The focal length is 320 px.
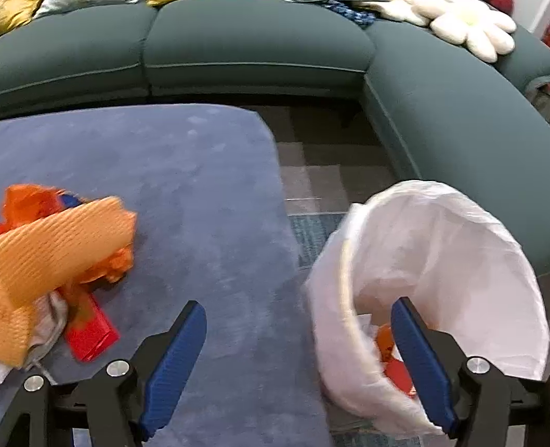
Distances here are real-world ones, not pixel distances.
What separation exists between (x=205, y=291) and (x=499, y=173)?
2.147 feet

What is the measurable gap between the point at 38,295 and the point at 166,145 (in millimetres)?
266

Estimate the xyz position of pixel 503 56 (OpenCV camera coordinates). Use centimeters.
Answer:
(98.6, -73.0, 99.0)

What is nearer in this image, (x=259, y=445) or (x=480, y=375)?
(x=480, y=375)

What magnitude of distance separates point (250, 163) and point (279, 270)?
0.514ft

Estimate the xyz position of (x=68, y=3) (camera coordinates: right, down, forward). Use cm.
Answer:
(-74.9, -76.1, 74.7)

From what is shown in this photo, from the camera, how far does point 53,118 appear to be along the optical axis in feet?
1.36

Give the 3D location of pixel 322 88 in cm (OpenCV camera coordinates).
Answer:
(14.6, -43.0, 94.7)

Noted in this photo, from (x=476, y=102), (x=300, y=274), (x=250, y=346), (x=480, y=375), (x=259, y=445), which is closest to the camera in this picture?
(x=480, y=375)

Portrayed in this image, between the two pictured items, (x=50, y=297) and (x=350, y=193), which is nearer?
(x=50, y=297)

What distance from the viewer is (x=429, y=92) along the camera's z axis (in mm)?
721

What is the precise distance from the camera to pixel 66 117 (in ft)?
1.38

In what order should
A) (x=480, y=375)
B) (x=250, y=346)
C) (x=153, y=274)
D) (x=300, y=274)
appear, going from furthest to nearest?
(x=300, y=274)
(x=153, y=274)
(x=250, y=346)
(x=480, y=375)

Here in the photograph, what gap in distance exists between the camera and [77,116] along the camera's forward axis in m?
0.42

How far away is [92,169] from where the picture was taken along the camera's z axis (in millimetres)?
371

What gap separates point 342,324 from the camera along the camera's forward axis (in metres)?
0.21

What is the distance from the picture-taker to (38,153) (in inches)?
14.62

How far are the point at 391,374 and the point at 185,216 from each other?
322 millimetres

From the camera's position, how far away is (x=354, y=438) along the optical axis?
59.1cm

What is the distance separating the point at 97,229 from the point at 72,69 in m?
0.78

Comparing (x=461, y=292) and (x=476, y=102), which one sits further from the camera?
(x=476, y=102)

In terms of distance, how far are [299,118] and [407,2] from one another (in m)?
0.76

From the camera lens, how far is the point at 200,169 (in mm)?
395
